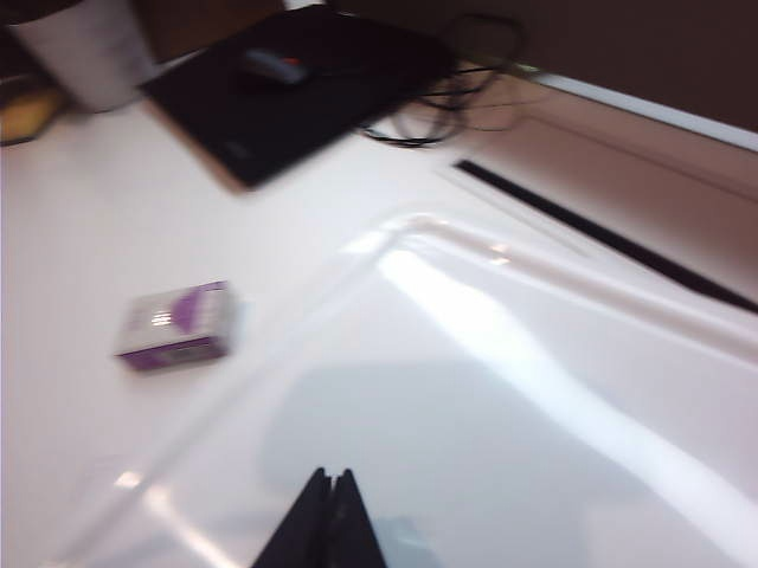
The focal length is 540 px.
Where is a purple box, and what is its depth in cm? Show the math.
Location: (178, 326)
Edge pixels: (118, 339), (232, 316)
Apparent span = √((232 - 118)² + (339 - 316)²) = 116 px
Physical span ≈ 7.7 cm
Distance = focal length · physical span / apparent span = 540 · 7.7 / 116 = 35.8 cm
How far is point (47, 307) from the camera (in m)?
0.465
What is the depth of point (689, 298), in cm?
31.5
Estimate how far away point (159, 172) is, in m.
0.587
